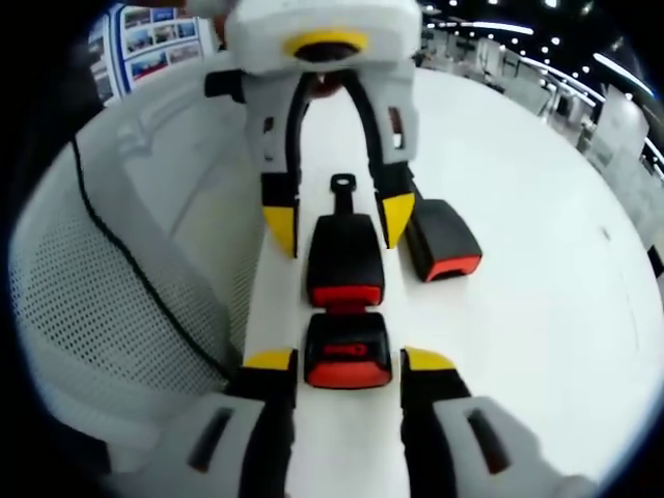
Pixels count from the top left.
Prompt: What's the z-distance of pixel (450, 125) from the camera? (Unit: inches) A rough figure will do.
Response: Around 14 inches.

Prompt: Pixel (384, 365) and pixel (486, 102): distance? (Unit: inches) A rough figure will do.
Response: It's about 39 inches.

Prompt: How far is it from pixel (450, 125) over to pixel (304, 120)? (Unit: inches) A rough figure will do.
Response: Estimated: 12 inches.

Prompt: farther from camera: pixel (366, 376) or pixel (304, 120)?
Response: Pixel (304, 120).

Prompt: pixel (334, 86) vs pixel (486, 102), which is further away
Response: Pixel (486, 102) sits farther back.

